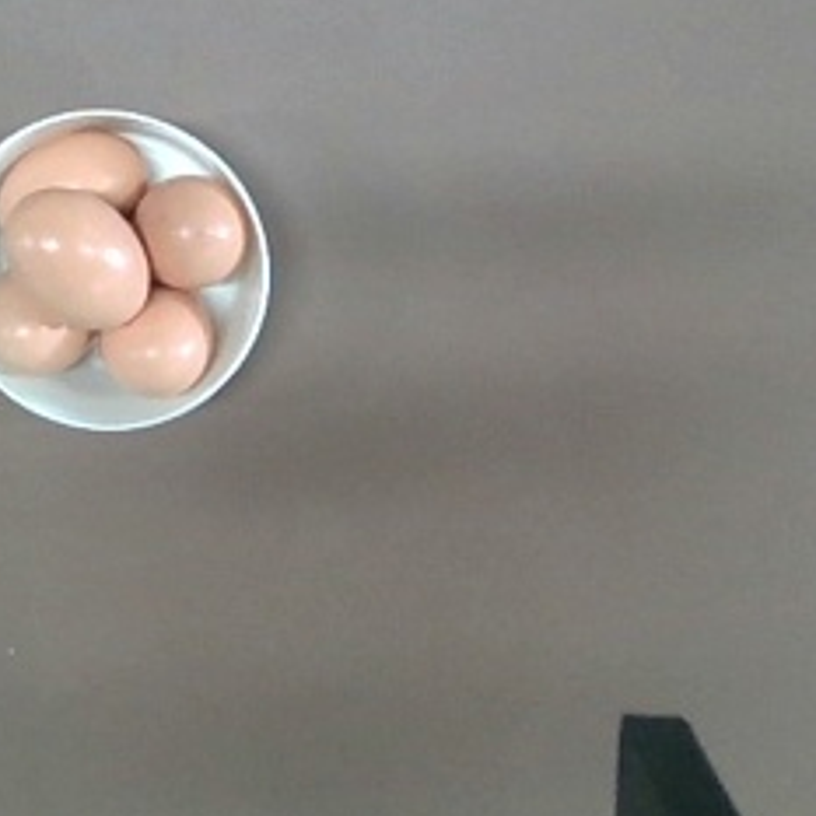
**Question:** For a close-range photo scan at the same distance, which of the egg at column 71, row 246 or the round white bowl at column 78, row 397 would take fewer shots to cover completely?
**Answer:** the egg

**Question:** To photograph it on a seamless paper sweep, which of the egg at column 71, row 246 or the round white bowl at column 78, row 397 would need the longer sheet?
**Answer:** the round white bowl

